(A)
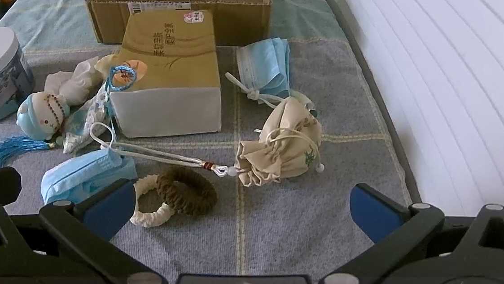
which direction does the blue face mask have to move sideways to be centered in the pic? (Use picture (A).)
right

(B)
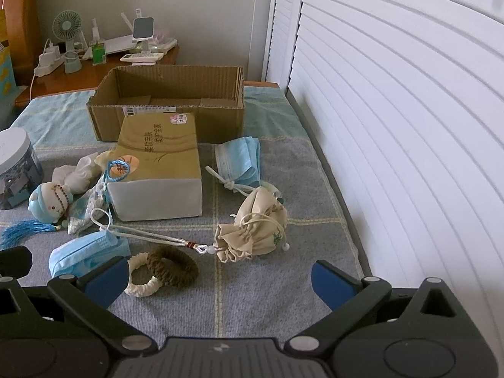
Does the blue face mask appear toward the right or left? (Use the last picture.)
left

